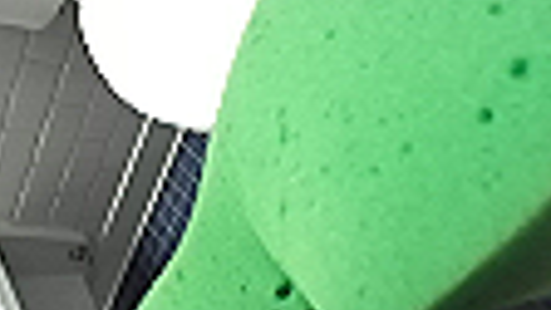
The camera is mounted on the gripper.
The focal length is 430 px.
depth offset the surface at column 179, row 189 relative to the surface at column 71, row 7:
32.0 centimetres
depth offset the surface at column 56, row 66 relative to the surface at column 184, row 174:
-27.1 centimetres
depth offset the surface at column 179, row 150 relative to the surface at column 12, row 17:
53.3 centimetres
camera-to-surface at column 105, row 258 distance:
124.3 centimetres
